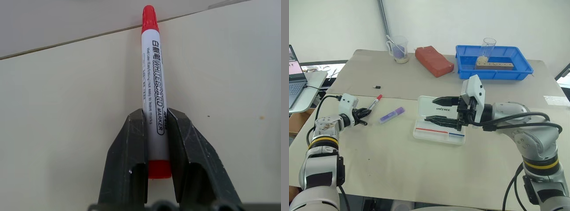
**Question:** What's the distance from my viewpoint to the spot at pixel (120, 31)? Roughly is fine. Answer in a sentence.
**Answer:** The estimated depth of the spot at pixel (120, 31) from the camera is 14 cm.

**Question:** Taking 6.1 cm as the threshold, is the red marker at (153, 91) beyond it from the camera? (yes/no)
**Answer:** yes

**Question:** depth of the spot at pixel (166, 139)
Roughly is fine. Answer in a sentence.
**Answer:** From the viewpoint of this photo, the spot at pixel (166, 139) is 8 cm away.

